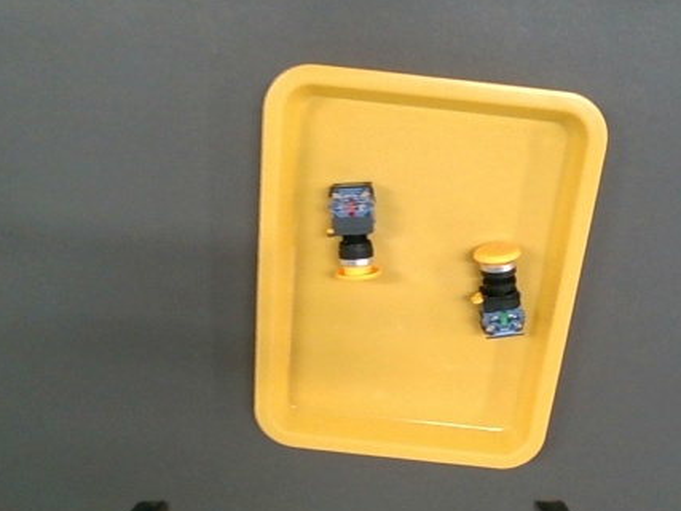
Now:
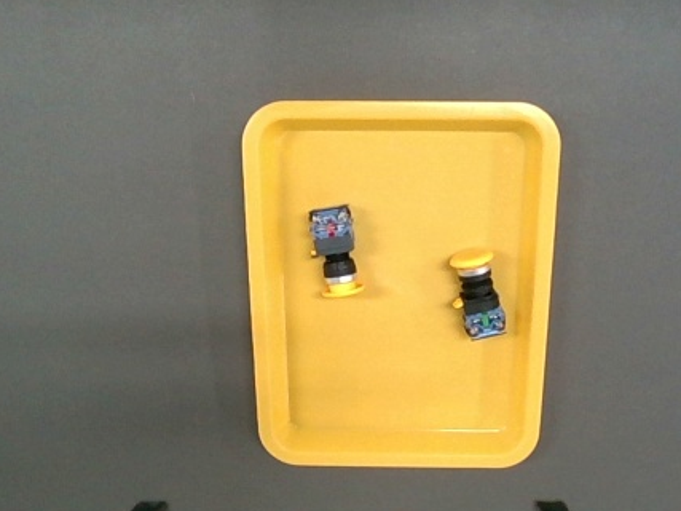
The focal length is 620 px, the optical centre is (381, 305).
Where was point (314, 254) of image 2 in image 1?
[331, 233]
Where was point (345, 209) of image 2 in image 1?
[368, 188]
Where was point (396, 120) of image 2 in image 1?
[433, 97]
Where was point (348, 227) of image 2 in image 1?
[370, 208]
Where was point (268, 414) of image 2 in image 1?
[267, 393]
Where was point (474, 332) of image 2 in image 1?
[490, 331]
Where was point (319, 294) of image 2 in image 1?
[332, 274]
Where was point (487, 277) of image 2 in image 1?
[511, 275]
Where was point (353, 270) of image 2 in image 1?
[370, 254]
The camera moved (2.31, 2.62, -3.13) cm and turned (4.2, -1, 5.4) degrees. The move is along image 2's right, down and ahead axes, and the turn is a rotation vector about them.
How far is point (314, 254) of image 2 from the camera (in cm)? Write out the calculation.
In image 1: (331, 233)
Lens distortion: small
With the camera's turn undone = (331, 233) rotated by (-4.2, 1, -5.4) degrees = (338, 283)
Shift in y = 283 - 254 = 29 px
Pixels from centre = 283 - 305 = -22 px
Depth = (focal length · move down - pixels from centre · move ahead) / shift = (620 · 2.62 - (-22) · (-3.13)) / 29 = (1624.4 - 68.86) / 29 = 1555.54 / 29 = 53.6 cm
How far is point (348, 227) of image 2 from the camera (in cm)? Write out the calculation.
In image 1: (370, 208)
Lens distortion: small
With the camera's turn undone = (370, 208) rotated by (-4.2, 1, -5.4) degrees = (374, 255)
Shift in y = 255 - 227 = 28 px
Pixels from centre = 255 - 305 = -50 px
Depth = (focal length · move down - pixels from centre · move ahead) / shift = (620 · 2.62 - (-50) · (-3.13)) / 28 = (1624.4 - 156.5) / 28 = 1467.9 / 28 = 52.4 cm
